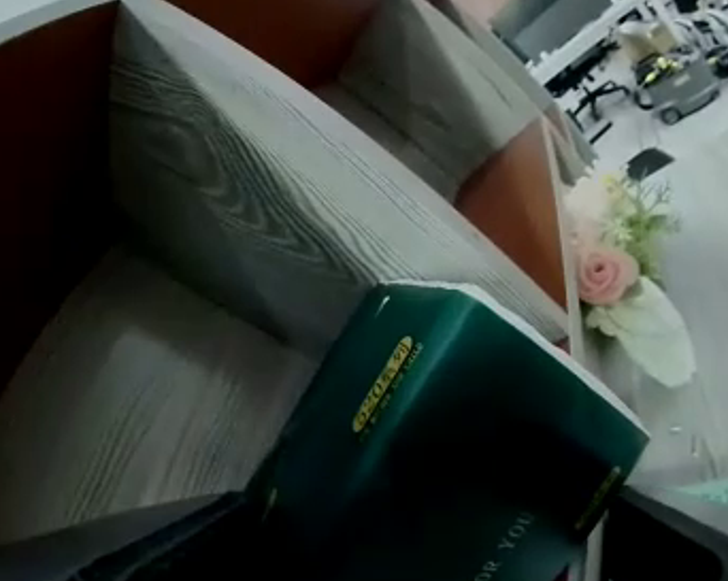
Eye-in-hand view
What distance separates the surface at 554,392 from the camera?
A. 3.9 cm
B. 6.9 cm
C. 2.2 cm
B.

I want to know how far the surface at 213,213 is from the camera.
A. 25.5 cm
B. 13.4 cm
B.

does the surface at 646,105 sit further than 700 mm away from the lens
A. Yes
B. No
A.

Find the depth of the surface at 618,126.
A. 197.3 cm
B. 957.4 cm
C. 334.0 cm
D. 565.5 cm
A.

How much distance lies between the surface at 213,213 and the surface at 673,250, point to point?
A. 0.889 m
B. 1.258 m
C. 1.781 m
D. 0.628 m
D.

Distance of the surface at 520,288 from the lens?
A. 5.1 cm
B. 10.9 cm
B.

